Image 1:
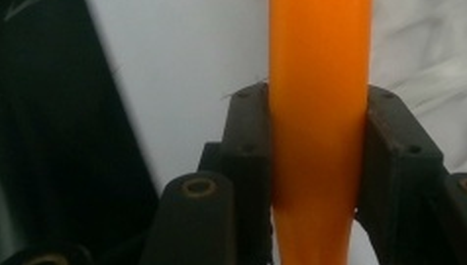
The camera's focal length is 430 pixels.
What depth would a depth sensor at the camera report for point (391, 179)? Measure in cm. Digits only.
7.5
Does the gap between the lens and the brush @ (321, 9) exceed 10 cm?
no
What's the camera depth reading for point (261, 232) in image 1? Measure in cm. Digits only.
8.1
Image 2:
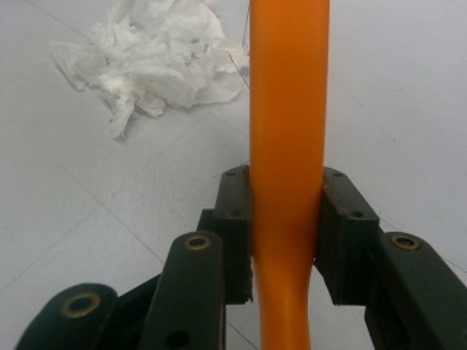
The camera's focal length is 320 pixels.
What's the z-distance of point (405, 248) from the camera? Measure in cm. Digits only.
6.7
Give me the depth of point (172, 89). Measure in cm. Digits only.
23.5
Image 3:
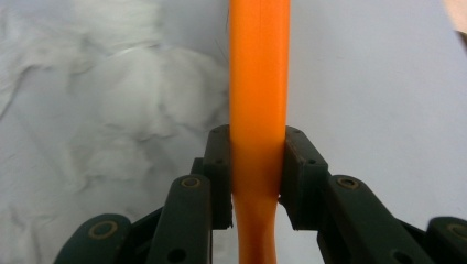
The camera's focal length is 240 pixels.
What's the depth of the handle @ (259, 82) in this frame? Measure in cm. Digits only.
8.5
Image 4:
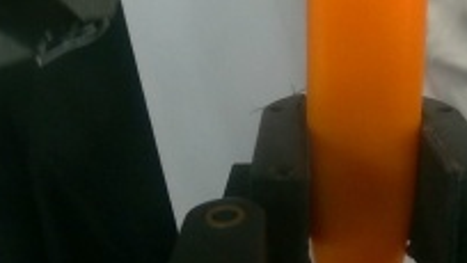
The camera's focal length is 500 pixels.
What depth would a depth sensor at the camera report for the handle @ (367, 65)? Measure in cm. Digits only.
8.4
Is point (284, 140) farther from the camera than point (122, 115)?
no
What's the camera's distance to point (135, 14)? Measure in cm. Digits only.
22.2
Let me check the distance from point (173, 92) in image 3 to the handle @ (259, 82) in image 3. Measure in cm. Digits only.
8.1
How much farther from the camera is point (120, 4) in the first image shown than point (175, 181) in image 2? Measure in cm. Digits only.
5.9
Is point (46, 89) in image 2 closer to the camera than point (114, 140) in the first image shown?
yes
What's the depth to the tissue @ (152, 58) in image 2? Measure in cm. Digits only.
25.5
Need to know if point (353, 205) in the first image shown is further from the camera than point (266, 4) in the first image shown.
no
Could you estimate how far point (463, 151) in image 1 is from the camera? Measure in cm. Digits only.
18.0
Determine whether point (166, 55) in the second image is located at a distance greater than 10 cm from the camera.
yes
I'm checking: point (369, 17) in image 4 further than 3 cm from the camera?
yes
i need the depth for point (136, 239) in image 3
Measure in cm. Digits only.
6.2
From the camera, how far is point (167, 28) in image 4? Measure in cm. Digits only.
21.5
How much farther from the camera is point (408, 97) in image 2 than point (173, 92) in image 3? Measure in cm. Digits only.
6.5
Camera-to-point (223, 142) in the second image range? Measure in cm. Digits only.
20.8
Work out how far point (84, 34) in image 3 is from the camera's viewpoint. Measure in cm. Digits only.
14.0
